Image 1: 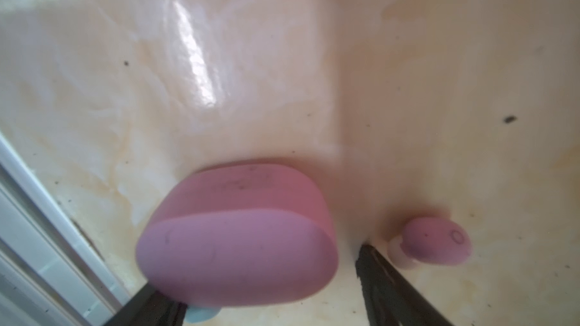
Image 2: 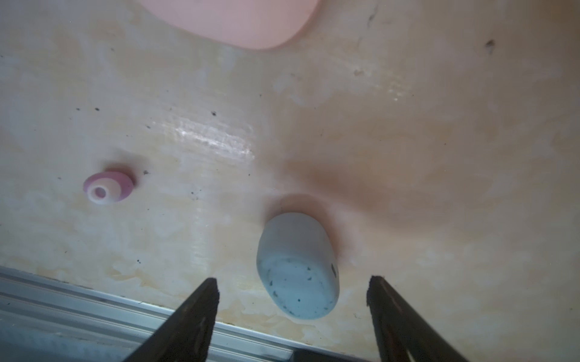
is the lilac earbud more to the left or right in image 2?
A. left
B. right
A. left
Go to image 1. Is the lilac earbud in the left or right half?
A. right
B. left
A. right
